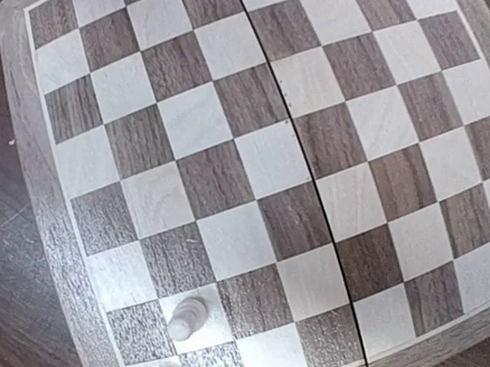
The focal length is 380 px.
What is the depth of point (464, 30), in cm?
16.1
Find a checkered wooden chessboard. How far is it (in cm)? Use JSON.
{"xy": [280, 128], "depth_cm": 17.4}
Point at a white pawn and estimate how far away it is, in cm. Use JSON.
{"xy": [190, 313], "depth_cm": 17.1}
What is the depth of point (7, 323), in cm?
22.0
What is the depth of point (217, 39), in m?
0.18
